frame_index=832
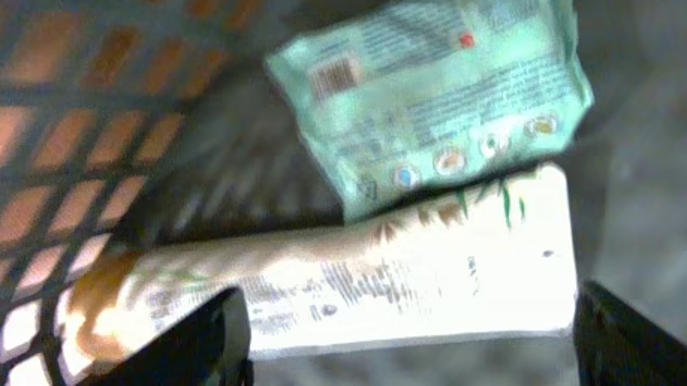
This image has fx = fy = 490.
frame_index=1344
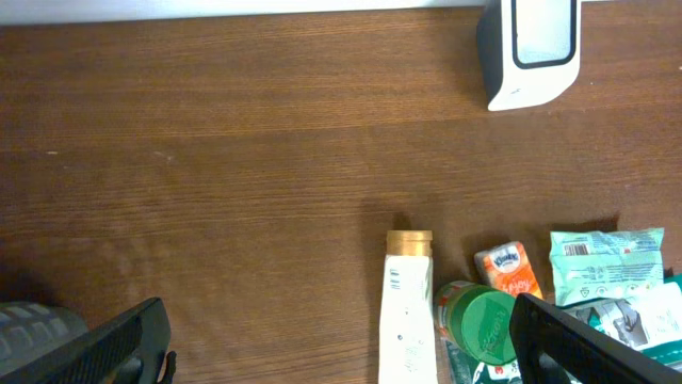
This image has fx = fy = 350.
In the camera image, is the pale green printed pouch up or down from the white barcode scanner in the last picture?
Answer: down
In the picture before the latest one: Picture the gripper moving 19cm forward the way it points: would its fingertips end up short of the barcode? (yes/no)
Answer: no
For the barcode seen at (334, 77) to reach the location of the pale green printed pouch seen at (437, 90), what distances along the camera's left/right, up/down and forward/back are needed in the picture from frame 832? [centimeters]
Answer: 4.1 right, then 0.7 down, then 1.3 back
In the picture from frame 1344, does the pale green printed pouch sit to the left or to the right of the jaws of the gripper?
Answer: right
